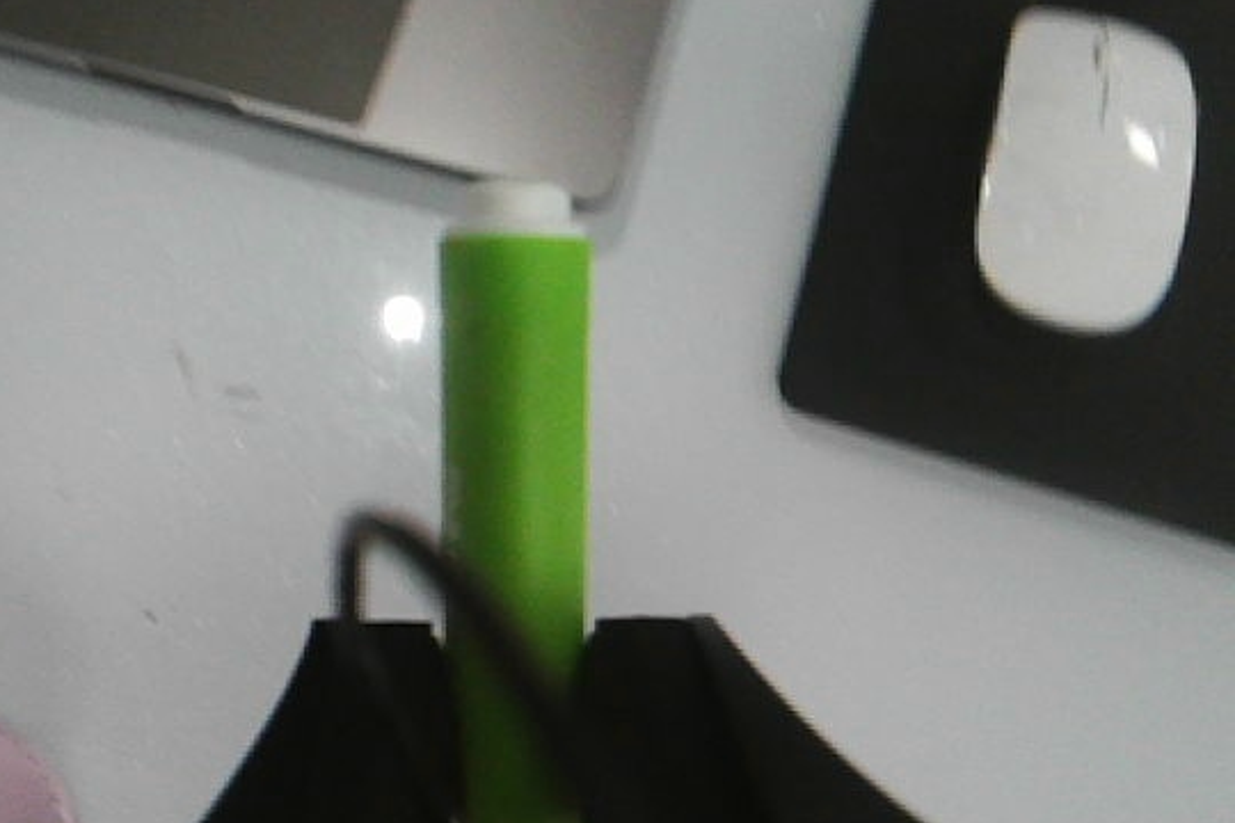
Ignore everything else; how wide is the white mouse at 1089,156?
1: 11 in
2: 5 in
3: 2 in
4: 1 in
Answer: 3
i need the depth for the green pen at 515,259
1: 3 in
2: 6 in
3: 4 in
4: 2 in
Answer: 3
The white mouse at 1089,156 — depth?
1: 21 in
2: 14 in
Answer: 2
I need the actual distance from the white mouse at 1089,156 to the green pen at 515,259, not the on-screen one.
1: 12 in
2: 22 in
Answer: 1
